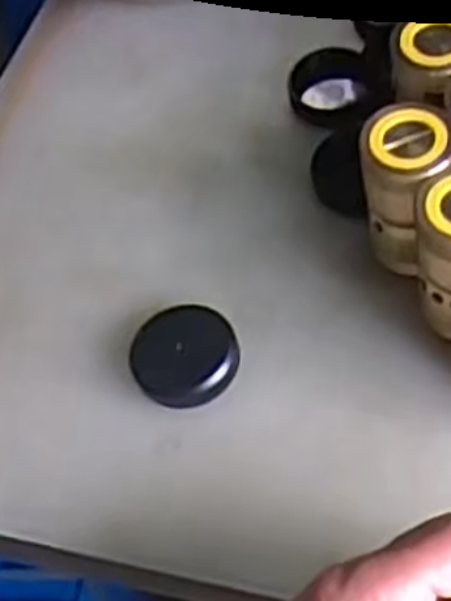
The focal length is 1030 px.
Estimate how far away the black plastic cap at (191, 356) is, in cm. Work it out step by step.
Endpoints: (128, 356), (240, 356)
Real size ≈ 4.7 cm
Apparent size = 240 − 128 = 112 px
Depth = focal length × real size / apparent size = 1030 × 4.7 / 112 = 43.2 cm
